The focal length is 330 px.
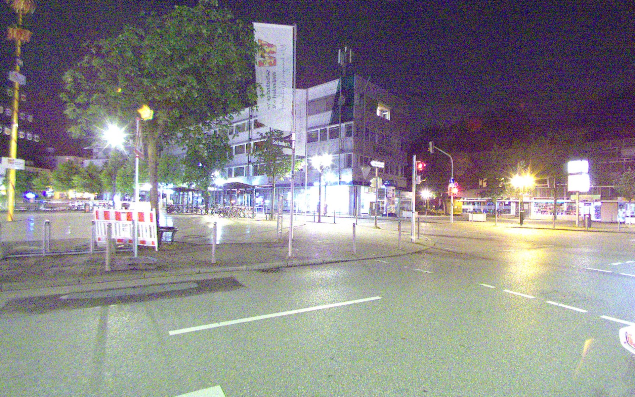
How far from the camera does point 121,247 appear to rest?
8.32 m

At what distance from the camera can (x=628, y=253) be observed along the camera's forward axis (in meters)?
10.4

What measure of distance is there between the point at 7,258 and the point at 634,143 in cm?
5739

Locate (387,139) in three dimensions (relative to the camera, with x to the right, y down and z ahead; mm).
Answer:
(9212, -8089, 44707)

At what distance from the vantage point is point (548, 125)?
127 feet

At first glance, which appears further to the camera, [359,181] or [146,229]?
[359,181]

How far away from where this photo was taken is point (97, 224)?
921 centimetres

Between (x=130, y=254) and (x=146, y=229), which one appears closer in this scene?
(x=130, y=254)

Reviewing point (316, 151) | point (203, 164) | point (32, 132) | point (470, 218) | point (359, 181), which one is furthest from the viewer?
point (316, 151)

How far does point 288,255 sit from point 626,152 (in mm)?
51635

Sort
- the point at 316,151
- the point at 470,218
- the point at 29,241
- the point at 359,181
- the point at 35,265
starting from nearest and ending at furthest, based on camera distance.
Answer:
the point at 35,265, the point at 29,241, the point at 470,218, the point at 359,181, the point at 316,151

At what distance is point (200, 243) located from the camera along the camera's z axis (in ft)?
32.0

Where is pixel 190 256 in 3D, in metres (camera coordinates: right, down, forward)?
(-3.11, 1.28, 7.79)

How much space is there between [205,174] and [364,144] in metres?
19.4

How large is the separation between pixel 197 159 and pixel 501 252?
83.4 ft

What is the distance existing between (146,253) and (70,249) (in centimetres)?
199

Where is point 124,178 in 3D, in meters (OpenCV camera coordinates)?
(-32.01, -3.54, 53.29)

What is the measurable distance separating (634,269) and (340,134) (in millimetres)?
33405

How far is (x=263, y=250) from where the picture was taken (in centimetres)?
903

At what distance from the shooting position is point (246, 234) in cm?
1281

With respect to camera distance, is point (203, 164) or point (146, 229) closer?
point (146, 229)

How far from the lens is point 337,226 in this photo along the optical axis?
718 inches

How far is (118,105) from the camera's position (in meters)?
8.77
